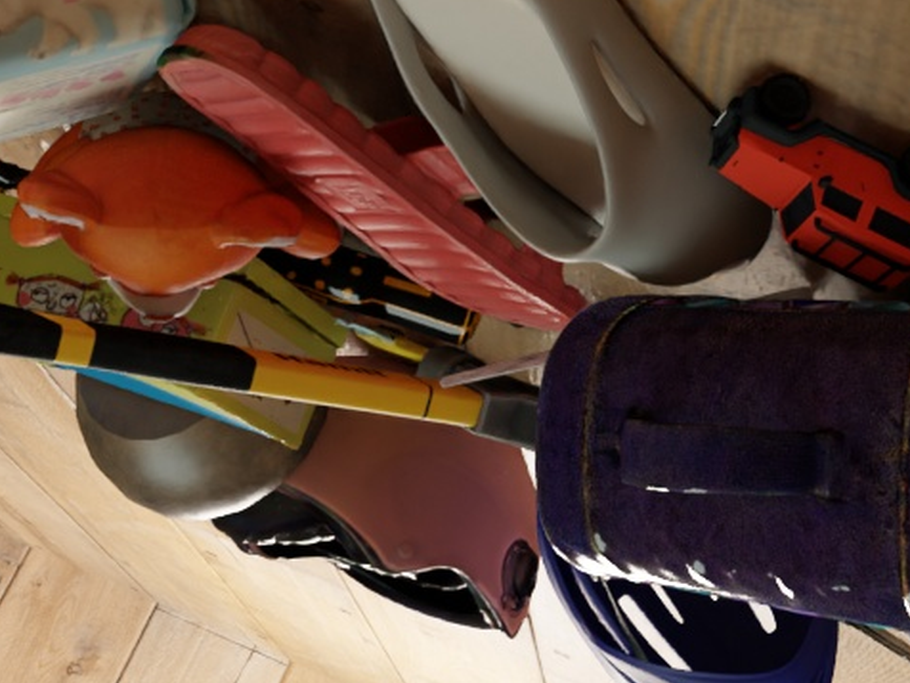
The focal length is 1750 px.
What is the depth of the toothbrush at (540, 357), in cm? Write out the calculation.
Opposite edges: (441, 383), (821, 292)
Real size parallel to the image plane: about 18.5 cm
Size in pixels = sqrt((821 - 441)^2 + (383 - 292)^2) = 391 px
Distance from the camera = focal length * real size / size in pixels = 1750 * 18.5 / 391 = 82.8 cm
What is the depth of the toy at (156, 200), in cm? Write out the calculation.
Opposite edges: (127, 100), (325, 256)
Real size parallel to the image plane: about 12.1 cm
Size in pixels = sqrt((325 - 127)^2 + (256 - 100)^2) = 252 px
Distance from the camera = focal length * real size / size in pixels = 1750 * 12.1 / 252 = 84.0 cm
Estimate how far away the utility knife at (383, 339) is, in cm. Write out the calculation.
Opposite edges: (338, 323), (428, 347)
Real size parallel to the image plane: about 5.4 cm
Size in pixels = sqrt((428 - 338)^2 + (347 - 323)^2) = 93 px
Distance from the camera = focal length * real size / size in pixels = 1750 * 5.4 / 93 = 101.6 cm
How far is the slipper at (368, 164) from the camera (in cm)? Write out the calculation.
Opposite edges: (195, 25), (564, 324)
Real size parallel to the image plane: about 21.6 cm
Size in pixels = sqrt((564 - 195)^2 + (324 - 25)^2) = 475 px
Distance from the camera = focal length * real size / size in pixels = 1750 * 21.6 / 475 = 79.6 cm
